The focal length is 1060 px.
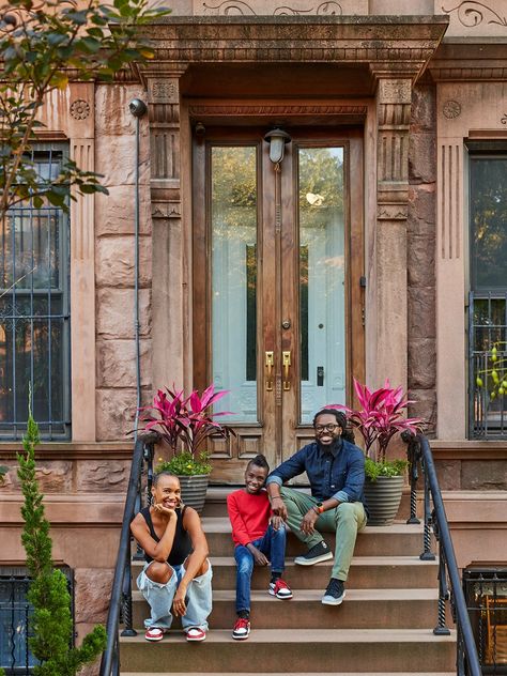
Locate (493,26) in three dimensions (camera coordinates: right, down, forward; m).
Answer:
(2.00, -2.60, 8.81)

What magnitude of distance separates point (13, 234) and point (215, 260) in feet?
5.76

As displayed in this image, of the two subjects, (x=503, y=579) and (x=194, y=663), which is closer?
(x=194, y=663)

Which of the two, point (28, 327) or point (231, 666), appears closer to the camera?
point (231, 666)

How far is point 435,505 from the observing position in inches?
288

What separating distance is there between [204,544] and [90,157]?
3.57 m

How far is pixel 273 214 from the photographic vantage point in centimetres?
928

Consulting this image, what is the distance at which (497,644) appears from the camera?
28.9ft

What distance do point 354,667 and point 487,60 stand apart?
4965 mm

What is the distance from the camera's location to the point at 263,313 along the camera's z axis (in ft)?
30.3

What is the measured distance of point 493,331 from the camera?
8.89 meters

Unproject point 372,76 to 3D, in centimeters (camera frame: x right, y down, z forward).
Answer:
(95, -209, 844)

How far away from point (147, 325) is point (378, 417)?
210 cm

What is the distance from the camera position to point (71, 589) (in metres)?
8.71

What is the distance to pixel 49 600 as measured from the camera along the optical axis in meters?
5.25

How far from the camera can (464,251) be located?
891 centimetres

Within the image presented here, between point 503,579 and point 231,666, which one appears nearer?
point 231,666

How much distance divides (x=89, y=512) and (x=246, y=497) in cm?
163

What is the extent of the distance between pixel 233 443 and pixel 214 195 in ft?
7.20

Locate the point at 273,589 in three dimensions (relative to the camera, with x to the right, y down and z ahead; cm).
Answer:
(14, 177, 743)

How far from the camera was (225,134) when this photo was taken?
9.33 m
